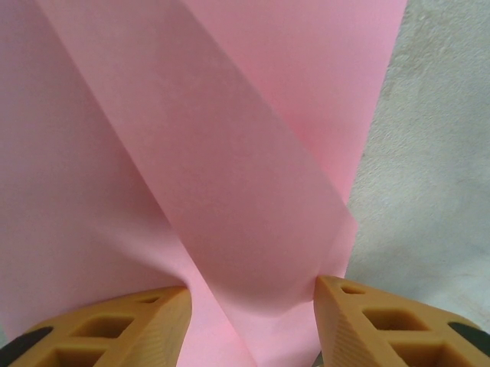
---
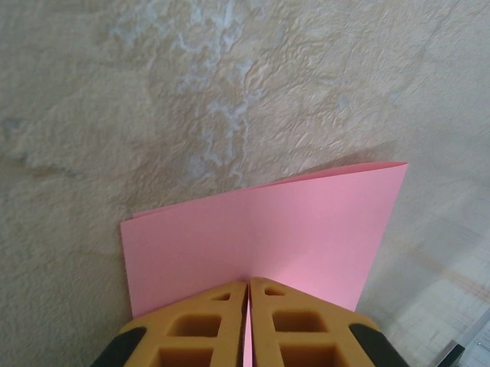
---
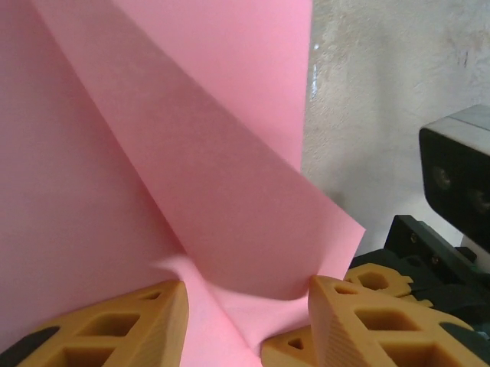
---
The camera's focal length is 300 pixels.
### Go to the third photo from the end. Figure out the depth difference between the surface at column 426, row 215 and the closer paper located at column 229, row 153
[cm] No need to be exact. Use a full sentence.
The depth offset of the surface at column 426, row 215 relative to the paper located at column 229, row 153 is 4 cm.

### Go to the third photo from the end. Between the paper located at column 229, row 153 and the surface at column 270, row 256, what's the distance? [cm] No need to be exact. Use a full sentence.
Between the paper located at column 229, row 153 and the surface at column 270, row 256, the distance is 3 cm.

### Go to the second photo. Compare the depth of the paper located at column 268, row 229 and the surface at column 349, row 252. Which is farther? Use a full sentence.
Of the paper located at column 268, row 229 and the surface at column 349, row 252, the one farther from the camera is the surface at column 349, row 252.

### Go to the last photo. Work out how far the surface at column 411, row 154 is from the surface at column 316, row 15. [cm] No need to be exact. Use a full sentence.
The surface at column 411, row 154 and the surface at column 316, row 15 sit about 14 cm from each other.

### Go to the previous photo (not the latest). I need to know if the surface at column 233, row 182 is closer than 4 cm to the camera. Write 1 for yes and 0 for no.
0

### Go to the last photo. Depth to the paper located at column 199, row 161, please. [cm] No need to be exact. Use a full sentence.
Seen from the camera, the paper located at column 199, row 161 lies at a depth of 8 cm.

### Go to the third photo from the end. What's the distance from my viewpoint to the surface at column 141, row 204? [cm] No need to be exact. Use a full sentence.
From the look of it, the surface at column 141, row 204 is 7 cm from the camera.

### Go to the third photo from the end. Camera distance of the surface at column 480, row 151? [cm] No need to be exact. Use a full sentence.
Along the camera's viewing axis, the surface at column 480, row 151 is 10 cm out.

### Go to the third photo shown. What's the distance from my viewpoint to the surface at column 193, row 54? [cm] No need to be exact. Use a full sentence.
Seen from the camera, the surface at column 193, row 54 lies at a depth of 7 cm.

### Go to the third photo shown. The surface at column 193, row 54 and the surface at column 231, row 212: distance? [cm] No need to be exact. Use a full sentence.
Measured in 3D, the distance from the surface at column 193, row 54 to the surface at column 231, row 212 is 4 cm.

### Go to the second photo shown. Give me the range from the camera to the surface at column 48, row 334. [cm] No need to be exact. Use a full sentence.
The estimated depth of the surface at column 48, row 334 from the camera is 6 cm.

